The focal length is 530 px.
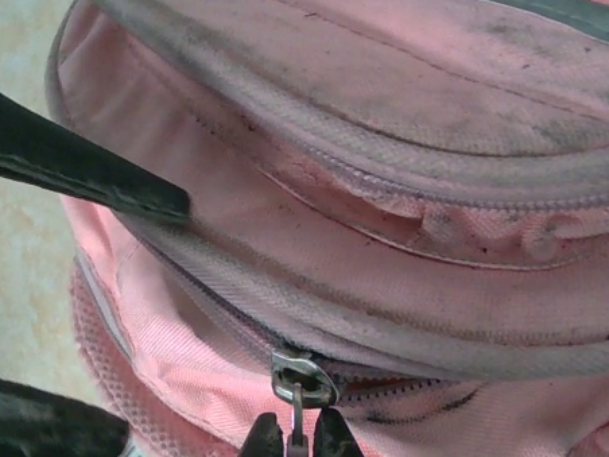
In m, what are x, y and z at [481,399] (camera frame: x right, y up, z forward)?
(0.041, -0.040, 0.121)

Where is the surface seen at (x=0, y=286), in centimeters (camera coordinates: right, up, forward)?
(-27.9, -5.3, 47.6)

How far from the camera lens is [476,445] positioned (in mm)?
121

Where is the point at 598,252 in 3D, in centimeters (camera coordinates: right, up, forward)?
(6.4, -0.5, 11.4)

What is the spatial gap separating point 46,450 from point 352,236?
3.02 inches

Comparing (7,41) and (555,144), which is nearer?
(555,144)

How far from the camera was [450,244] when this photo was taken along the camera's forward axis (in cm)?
11.8

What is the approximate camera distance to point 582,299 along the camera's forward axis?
10.9cm

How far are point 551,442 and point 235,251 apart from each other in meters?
0.086

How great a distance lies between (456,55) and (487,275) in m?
0.059

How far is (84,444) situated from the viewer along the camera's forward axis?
71 mm

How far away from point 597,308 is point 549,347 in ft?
0.045

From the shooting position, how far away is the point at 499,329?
108mm

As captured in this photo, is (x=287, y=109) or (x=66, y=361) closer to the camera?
(x=287, y=109)

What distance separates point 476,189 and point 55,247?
411 millimetres

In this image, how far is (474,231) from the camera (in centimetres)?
11.7

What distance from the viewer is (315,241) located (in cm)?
12.3

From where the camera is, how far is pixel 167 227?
0.122m

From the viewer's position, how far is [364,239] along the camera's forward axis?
0.402ft

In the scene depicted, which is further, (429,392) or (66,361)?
(66,361)

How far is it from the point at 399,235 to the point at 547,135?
39 millimetres
